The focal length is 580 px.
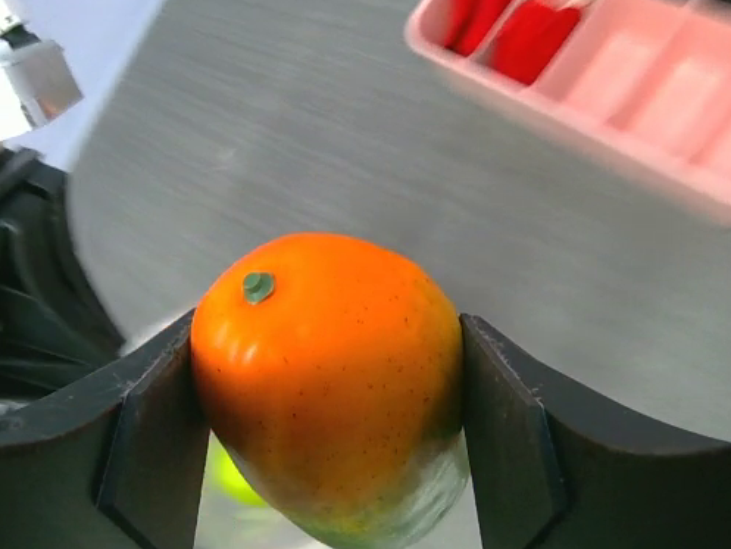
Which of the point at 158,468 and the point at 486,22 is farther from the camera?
the point at 486,22

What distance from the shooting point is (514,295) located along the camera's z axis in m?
0.472

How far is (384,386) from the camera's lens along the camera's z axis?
0.111m

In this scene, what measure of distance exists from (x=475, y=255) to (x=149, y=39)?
0.540m

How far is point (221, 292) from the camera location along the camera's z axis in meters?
0.119

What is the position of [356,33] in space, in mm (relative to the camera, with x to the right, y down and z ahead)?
(-10, -256, 601)

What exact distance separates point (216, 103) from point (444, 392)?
0.614 meters

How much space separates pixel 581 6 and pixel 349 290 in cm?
41.5

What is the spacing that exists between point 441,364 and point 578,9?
40.4 cm

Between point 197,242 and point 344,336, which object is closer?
point 344,336

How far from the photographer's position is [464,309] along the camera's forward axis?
0.486m

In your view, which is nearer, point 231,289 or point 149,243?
point 231,289

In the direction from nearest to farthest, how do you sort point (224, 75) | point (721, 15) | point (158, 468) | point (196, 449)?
point (158, 468), point (196, 449), point (721, 15), point (224, 75)

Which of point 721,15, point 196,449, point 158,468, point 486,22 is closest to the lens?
point 158,468

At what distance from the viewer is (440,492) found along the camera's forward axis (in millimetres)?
136

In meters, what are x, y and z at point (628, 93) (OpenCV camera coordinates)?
(0.213, -0.147, 0.464)

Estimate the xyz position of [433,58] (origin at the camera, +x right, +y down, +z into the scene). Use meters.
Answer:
(0.054, -0.174, 0.459)

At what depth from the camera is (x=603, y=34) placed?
1.526ft

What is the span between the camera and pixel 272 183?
0.599 m

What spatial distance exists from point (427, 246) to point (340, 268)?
1.313 ft

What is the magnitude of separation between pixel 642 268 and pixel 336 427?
394mm

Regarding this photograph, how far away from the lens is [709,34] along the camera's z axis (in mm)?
409

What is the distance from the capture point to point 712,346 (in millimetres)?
408
